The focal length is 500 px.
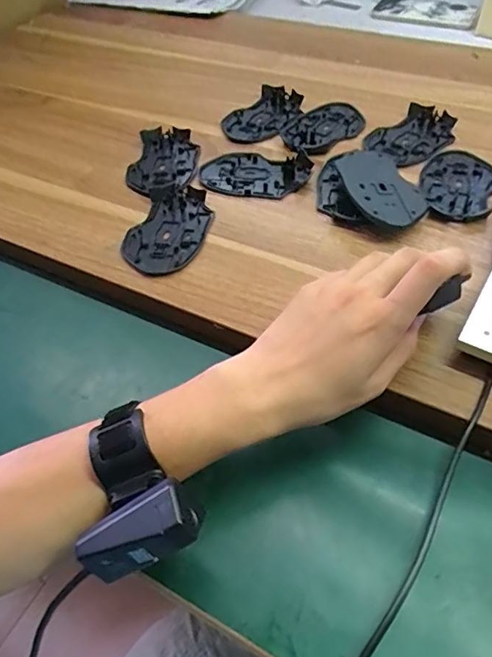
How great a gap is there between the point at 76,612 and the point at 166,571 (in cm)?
92.8

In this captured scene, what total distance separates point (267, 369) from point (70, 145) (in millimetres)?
430

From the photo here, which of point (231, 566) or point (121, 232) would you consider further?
point (121, 232)

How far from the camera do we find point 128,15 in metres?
0.88

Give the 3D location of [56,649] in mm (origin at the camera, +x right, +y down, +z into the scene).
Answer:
(-391, 662, 1023)

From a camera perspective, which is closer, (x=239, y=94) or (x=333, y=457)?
(x=333, y=457)

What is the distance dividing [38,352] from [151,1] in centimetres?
74.5

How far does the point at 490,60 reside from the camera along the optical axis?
0.68 meters

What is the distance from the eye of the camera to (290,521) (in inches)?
13.07

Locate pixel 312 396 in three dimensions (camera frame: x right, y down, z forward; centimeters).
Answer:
(3.9, 4.0, 29.9)

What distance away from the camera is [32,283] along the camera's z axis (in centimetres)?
47.8

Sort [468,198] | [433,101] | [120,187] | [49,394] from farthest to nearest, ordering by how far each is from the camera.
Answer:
[433,101], [120,187], [468,198], [49,394]

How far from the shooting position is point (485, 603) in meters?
0.29

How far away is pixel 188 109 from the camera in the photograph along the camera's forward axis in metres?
0.61

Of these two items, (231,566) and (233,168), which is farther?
(233,168)

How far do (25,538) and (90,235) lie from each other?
0.30 meters

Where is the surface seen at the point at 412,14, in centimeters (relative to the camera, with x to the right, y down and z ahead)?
(27.8, -52.4, 84.5)

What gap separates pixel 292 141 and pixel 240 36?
26.9cm

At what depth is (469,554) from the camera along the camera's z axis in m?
0.31

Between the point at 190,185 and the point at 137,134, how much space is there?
125 millimetres

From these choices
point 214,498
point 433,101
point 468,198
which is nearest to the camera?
point 214,498

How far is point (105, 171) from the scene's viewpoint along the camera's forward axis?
21.93 inches

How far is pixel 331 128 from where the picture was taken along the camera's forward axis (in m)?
0.58
